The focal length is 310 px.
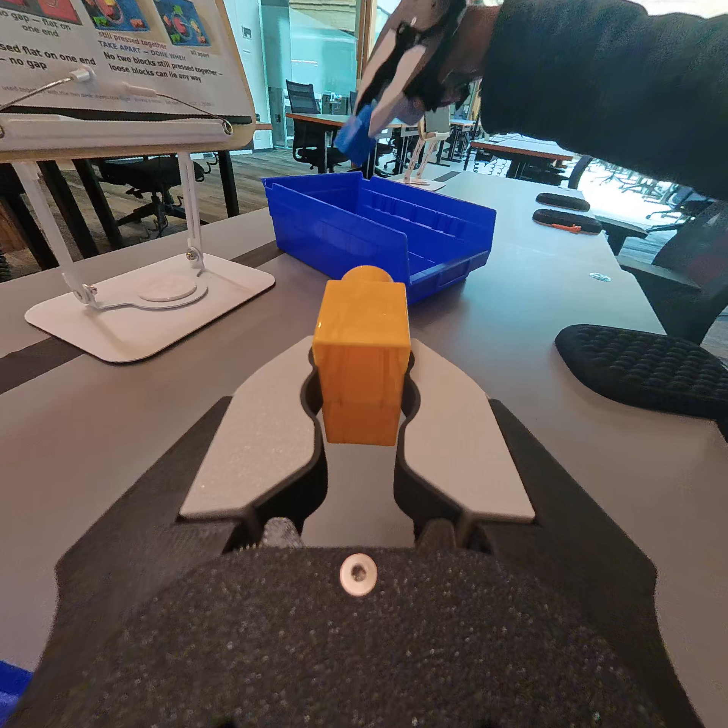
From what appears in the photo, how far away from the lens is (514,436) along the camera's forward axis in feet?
0.264

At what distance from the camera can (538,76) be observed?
1.045 feet

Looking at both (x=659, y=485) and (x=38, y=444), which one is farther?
(x=659, y=485)

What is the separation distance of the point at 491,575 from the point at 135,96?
40.3 cm

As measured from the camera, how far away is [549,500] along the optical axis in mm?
65

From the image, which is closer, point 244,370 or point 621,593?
point 621,593

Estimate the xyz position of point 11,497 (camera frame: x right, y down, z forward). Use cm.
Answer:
(-21.4, 8.1, 18.5)

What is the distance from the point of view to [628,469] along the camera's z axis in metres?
0.244

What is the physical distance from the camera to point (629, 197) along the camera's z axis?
403.4 cm

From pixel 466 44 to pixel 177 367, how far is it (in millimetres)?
449

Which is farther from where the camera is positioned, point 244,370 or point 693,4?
point 693,4

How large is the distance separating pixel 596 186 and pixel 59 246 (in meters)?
5.826

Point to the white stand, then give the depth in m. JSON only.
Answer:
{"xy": [150, 291], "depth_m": 0.354}

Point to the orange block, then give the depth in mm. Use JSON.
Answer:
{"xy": [361, 370], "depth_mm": 106}

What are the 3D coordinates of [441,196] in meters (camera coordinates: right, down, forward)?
(0.123, -0.266, 0.485)

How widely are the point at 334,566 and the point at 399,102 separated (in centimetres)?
43.1

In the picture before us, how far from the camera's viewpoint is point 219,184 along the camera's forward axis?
363.8 centimetres

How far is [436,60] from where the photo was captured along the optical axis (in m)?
0.313

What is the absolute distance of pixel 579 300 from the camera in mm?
476

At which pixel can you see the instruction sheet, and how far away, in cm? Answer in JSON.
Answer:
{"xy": [118, 51], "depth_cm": 25.1}
